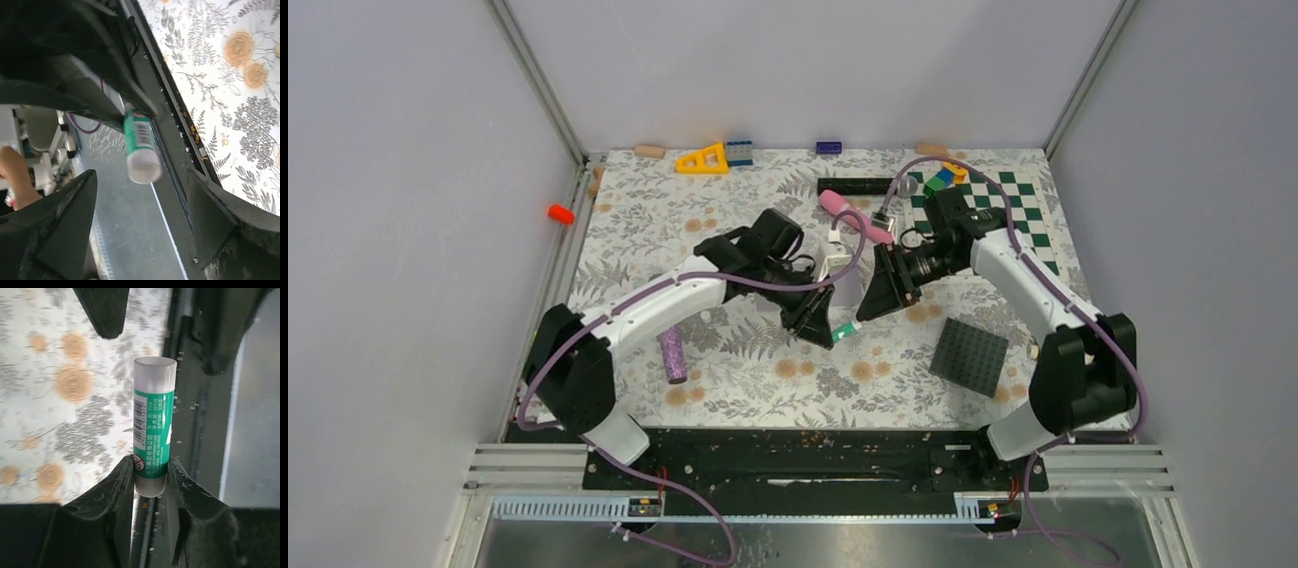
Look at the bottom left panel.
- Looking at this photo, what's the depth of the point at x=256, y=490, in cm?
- Around 45.4 centimetres.
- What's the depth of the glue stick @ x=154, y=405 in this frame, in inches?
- Around 4.4 inches.
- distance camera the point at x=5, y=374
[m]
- Around 0.254 metres.
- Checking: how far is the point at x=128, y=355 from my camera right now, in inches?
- Around 12.7 inches.
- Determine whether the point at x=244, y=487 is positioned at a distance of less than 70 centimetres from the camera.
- Yes.
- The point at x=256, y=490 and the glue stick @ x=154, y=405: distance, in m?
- Around 0.421 metres.
